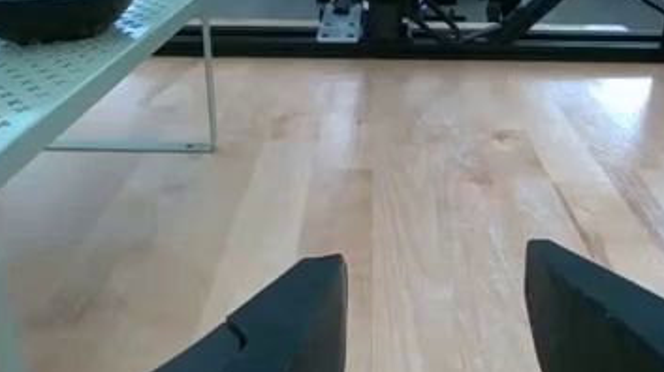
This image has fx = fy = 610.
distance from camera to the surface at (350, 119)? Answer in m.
0.572

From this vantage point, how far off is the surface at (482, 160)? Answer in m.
0.495

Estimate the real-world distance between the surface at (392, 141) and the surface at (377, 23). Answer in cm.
25.4

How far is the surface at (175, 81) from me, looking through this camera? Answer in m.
0.661

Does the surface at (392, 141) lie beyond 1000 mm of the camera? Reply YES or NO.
NO

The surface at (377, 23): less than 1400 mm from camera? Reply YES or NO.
YES

